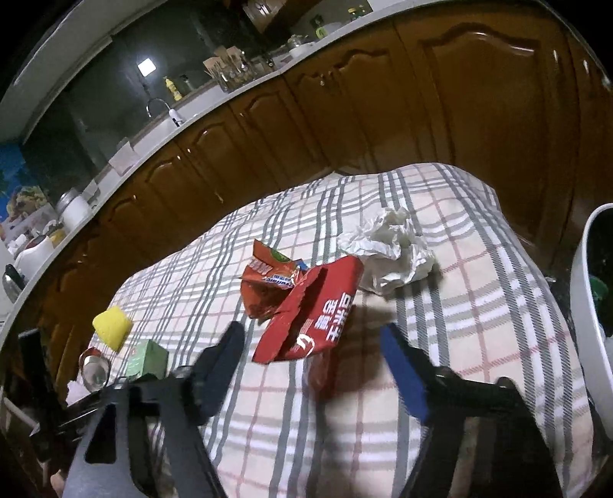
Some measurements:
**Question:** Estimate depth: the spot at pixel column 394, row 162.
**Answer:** 85 cm

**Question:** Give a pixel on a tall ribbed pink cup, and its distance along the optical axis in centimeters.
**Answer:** not found

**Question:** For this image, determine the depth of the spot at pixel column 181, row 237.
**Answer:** 130 cm

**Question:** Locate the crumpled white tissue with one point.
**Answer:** column 391, row 249

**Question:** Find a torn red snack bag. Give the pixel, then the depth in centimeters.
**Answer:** column 314, row 318, 12 cm

